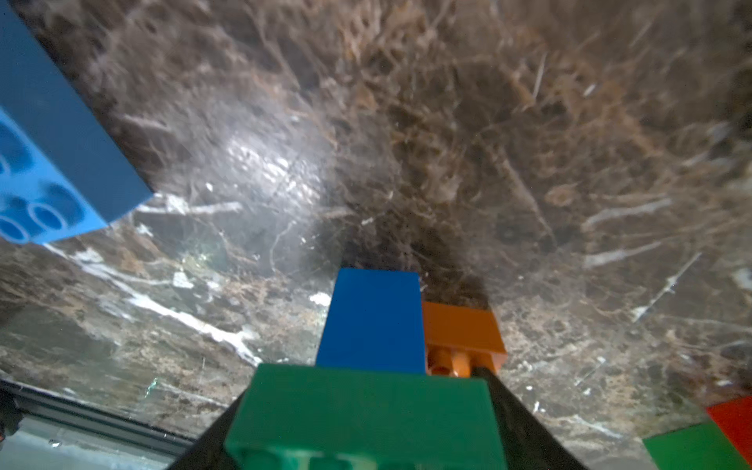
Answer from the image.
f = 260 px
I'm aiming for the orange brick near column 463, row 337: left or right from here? Hmm, right.
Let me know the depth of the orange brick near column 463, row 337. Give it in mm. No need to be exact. Roughly 100 millimeters from the viewpoint.
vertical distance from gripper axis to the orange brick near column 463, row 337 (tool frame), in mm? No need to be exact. 10 millimeters up in the wrist view.
